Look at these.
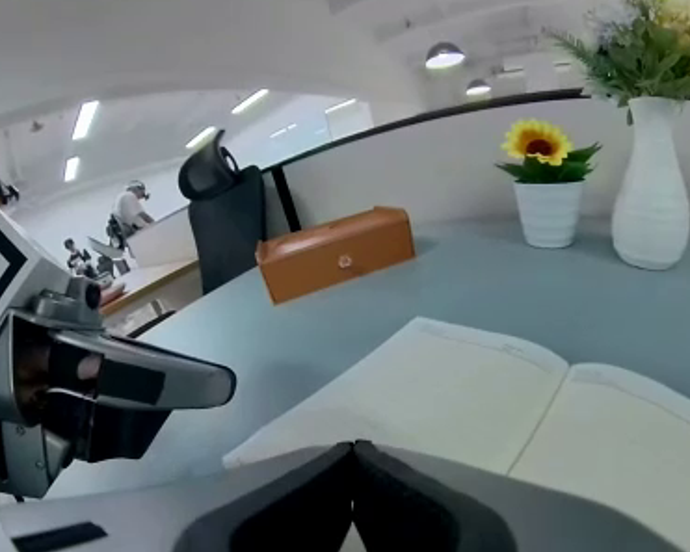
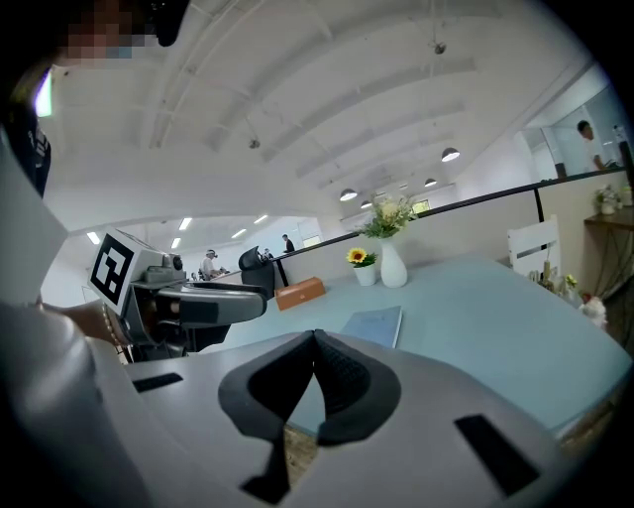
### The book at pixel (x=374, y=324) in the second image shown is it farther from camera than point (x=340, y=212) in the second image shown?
no

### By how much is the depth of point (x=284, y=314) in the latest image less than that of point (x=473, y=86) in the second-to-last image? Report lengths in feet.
13.8 ft

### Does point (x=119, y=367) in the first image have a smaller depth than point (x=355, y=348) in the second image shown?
no

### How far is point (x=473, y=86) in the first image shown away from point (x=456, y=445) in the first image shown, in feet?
approx. 21.8 ft

